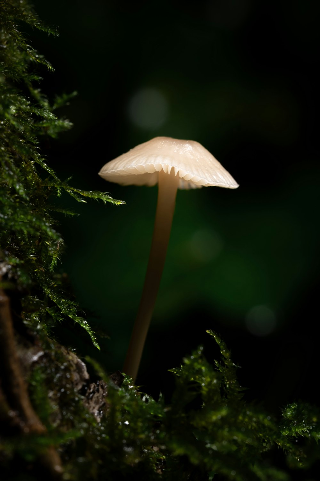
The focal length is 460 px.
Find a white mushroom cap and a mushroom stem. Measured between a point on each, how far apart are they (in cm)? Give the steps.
White mushroom cap: at (167, 160), depth ≈ 7.9 cm
Mushroom stem: at (153, 269), depth ≈ 8.6 cm
Offset across the image ≈ 1.9 cm
Depth offset = 8.6 − 7.9 = 0.7 cm
Distance = √(offset across the image² + depth offset²) = √(1.9² + 0.7²) = 2.0 cm
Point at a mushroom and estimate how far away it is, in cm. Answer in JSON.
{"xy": [168, 177], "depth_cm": 8.9}
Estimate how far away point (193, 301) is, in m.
0.134
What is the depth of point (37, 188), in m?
0.073
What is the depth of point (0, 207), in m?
0.060
